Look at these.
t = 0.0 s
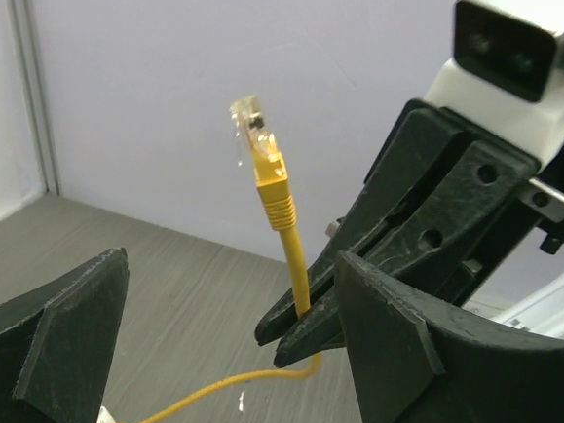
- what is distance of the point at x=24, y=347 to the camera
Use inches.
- Approx. 2.9 inches
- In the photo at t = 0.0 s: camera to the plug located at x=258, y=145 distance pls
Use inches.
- Approx. 4.7 inches
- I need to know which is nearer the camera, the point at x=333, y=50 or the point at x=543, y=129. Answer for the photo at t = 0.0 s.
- The point at x=543, y=129
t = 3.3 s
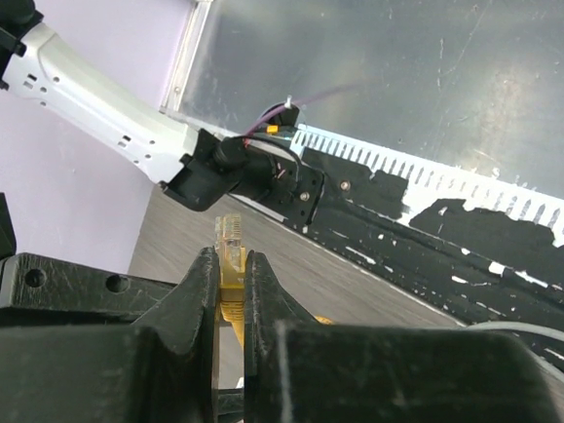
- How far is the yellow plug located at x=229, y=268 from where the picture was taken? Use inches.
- Approx. 4.8 inches
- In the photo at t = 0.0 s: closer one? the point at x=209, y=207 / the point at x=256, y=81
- The point at x=256, y=81
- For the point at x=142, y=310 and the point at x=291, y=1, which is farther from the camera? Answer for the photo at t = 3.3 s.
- The point at x=291, y=1
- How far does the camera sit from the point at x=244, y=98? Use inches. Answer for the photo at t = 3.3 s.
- Approx. 24.7 inches
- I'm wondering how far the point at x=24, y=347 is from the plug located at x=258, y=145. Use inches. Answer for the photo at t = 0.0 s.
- Approx. 3.0 inches
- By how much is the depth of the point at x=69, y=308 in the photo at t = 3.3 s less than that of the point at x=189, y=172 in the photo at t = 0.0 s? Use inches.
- 23.3 inches
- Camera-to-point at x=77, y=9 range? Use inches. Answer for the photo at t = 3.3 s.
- Approx. 23.9 inches
